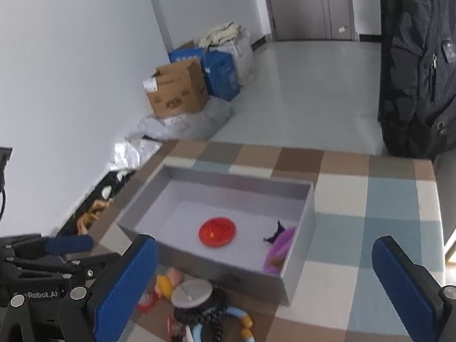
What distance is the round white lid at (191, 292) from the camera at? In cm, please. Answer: 20.9 centimetres
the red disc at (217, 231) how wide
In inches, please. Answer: 1.6 inches
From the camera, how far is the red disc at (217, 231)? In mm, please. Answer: 273 millimetres
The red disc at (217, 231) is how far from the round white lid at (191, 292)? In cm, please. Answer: 8.0 centimetres
